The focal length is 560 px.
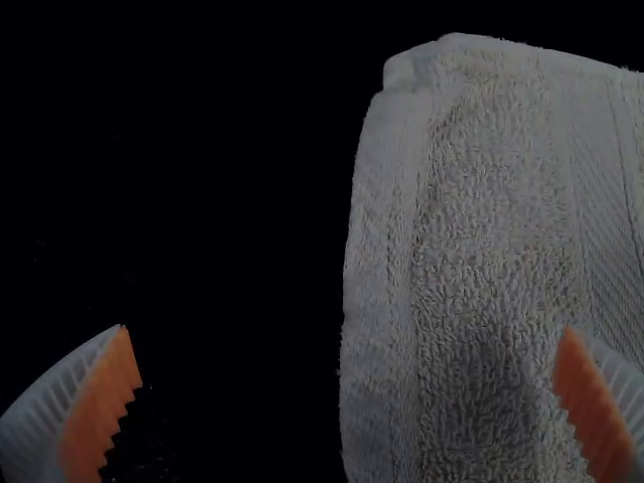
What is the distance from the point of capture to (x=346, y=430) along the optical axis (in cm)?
12.7

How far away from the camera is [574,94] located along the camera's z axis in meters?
0.16

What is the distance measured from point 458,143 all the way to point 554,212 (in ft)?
0.11

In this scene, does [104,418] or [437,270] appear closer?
[104,418]

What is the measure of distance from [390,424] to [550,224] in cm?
6.8

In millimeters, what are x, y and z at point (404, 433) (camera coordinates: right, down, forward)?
(13, 43, 126)

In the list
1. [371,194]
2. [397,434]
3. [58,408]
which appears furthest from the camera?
[371,194]

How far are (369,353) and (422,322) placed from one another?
0.01 m

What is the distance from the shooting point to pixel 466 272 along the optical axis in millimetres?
139

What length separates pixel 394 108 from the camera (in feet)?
0.51

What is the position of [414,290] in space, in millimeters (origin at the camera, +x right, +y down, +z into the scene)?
(16, 10, 139)

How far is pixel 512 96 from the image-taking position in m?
0.16

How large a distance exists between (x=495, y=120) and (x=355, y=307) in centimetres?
6.8

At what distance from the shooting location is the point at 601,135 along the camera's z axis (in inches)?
5.97

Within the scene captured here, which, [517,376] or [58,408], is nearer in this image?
[58,408]

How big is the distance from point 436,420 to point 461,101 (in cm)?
8.9

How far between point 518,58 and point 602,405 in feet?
0.37

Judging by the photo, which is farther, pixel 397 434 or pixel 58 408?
pixel 397 434

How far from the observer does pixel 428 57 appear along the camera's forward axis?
15.7 cm

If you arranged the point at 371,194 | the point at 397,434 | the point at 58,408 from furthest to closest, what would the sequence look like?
the point at 371,194 > the point at 397,434 > the point at 58,408

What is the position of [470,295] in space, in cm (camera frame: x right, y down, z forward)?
(3.0, 1.1, 13.6)

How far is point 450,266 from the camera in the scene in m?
0.14

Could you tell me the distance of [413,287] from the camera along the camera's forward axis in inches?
5.49
